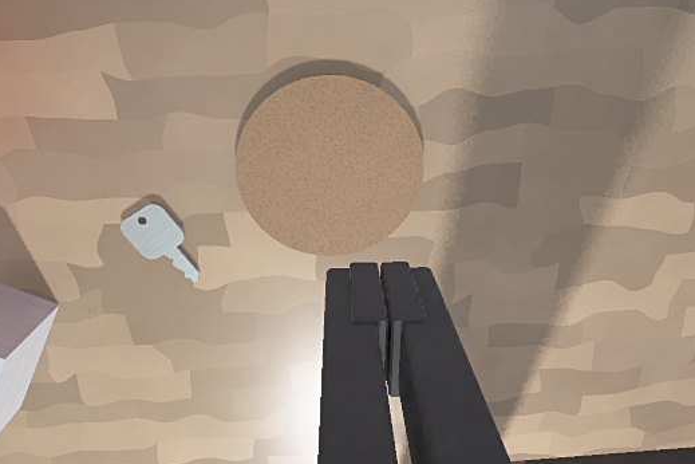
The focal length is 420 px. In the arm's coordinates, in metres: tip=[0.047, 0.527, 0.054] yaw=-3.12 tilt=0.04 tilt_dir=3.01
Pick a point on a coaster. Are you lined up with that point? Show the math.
Coaster: at (330, 165)
Spot straight below the gripper: (352, 181)
Offset right in the picture ≈ -0.010 m
Offset up in the picture ≈ 0.007 m
Picture right, in the arm's axes = (cos(yaw), sin(yaw)) = (cos(-3.12), sin(-3.12)) = (-1.000, -0.022)
Picture up, in the arm's axes = (-sin(yaw), cos(yaw)) = (0.022, -1.000)
Move = offset right × picture right + offset up × picture up = -0.010 × (-1.000, -0.022) + 0.007 × (0.022, -1.000) = (0.010, -0.007) m
Target = tip + move = (0.047, 0.527) + (0.010, -0.007) = (0.057, 0.520) m
Distance to move = √(0.010² + (-0.007)²) = 0.012 m
Lined up (within 0.02 m)? 0.012 < 0.02, so yes
